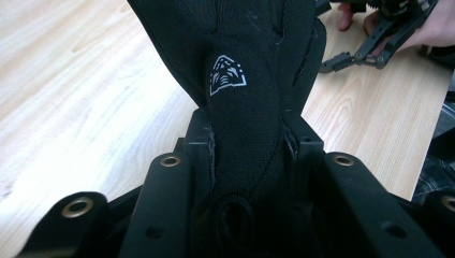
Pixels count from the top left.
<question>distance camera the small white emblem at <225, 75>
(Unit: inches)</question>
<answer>3.8 in.</answer>
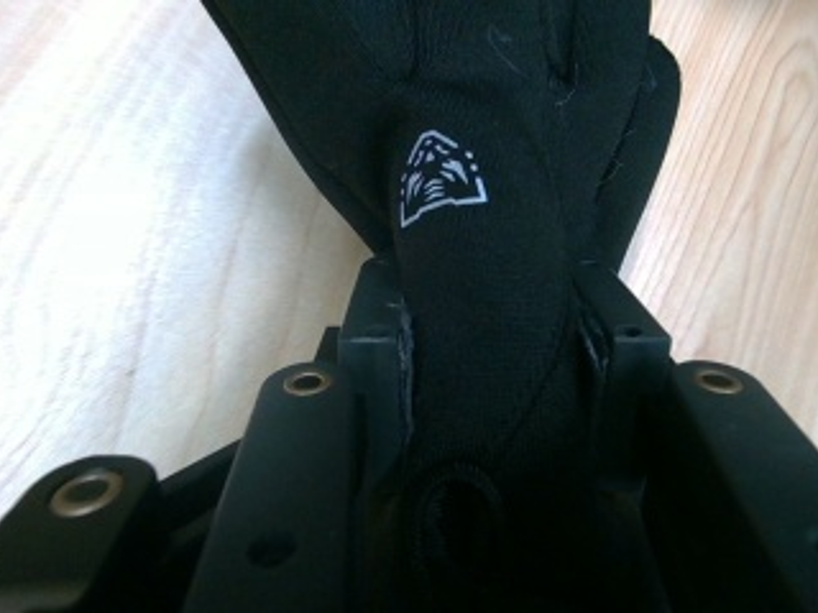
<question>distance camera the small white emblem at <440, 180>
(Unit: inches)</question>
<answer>3.7 in.</answer>
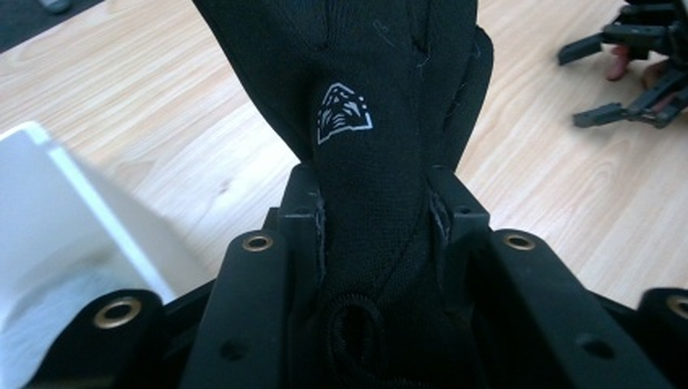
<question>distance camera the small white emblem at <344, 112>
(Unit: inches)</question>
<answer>3.8 in.</answer>
